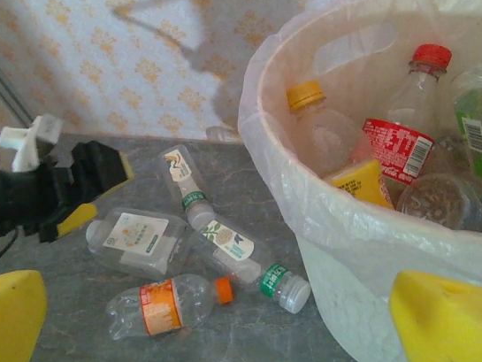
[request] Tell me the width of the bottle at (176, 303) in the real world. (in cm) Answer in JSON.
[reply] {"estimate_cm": 5.8}
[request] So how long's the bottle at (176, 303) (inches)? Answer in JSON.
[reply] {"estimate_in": 5.9}
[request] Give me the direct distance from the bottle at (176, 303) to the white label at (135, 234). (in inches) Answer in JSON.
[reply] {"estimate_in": 5.1}
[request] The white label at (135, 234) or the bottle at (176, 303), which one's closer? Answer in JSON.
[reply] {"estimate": "bottle"}
